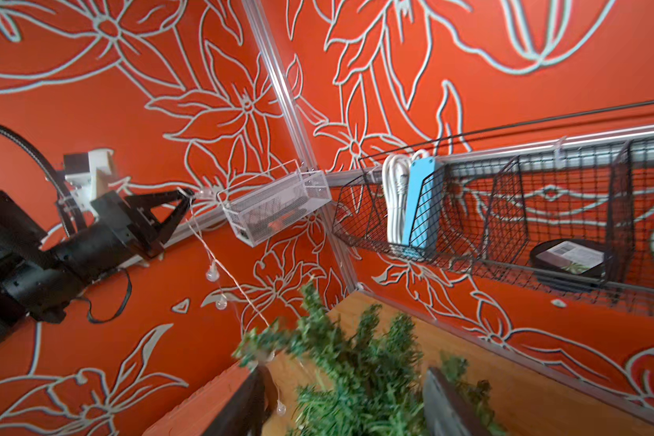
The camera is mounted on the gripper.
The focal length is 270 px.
Q1. By how much, and which way, is the sticker at (568, 255) off to the side of the gripper in centimeters?
A1. right 26.8 centimeters

Q2. If we only count the gripper's forward direction, how far is the sticker at (568, 255) from the fingertips in centimeters?
A2. 21.5 centimeters

